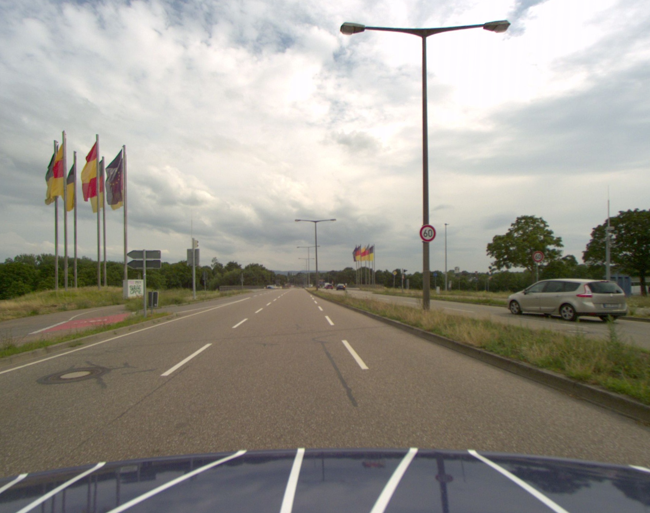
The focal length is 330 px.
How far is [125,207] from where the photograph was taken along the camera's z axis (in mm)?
41746

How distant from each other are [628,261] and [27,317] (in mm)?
57796

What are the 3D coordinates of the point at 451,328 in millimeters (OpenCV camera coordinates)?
(3055, 1811, 8322)

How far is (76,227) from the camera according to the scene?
42813 millimetres

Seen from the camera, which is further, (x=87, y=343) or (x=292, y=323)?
(x=292, y=323)

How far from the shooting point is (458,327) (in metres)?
8.39

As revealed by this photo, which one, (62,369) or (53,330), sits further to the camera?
(53,330)

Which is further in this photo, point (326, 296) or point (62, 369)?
point (326, 296)

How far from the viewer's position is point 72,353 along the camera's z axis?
8.03 metres

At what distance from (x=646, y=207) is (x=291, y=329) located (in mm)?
51023

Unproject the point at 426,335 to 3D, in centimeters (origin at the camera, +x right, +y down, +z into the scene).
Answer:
(250, 202, 847)

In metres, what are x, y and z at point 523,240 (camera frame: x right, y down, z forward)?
(26.13, -1.88, 46.92)

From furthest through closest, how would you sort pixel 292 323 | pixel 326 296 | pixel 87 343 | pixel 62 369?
pixel 326 296, pixel 292 323, pixel 87 343, pixel 62 369

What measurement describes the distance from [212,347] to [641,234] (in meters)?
48.5

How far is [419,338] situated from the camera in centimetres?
859

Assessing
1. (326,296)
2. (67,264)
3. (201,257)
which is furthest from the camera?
(67,264)

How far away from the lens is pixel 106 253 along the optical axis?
129 ft

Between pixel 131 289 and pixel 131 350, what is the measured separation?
89.1ft

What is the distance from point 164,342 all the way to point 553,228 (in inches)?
1977

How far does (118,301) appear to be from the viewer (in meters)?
27.4

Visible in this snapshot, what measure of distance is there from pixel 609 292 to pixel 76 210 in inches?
2117

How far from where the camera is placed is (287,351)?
25.9 ft

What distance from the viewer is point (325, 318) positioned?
12.9 m
